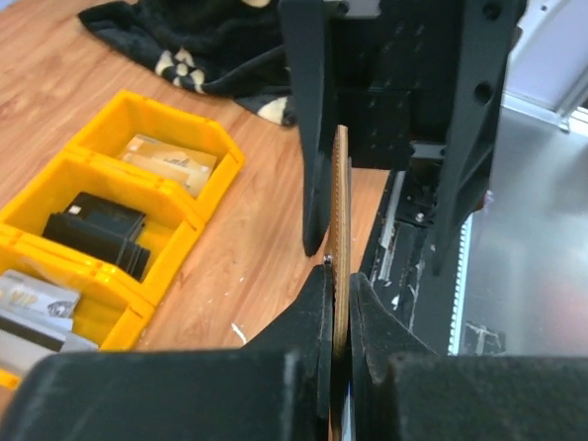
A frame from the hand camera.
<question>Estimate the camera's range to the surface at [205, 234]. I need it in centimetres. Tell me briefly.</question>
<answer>The surface at [205, 234] is at a depth of 57.8 centimetres.</answer>
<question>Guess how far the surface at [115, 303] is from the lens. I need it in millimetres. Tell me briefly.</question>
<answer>The depth of the surface at [115, 303] is 484 millimetres.</answer>
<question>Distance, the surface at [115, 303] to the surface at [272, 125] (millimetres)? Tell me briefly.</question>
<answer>The Euclidean distance from the surface at [115, 303] to the surface at [272, 125] measures 361 millimetres.</answer>
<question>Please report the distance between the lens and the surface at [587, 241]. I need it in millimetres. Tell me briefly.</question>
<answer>The surface at [587, 241] sits 637 millimetres from the camera.</answer>
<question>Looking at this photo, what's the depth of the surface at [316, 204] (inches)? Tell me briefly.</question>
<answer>The z-distance from the camera to the surface at [316, 204] is 7.8 inches.</answer>
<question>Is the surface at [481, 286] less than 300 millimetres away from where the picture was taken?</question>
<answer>No</answer>
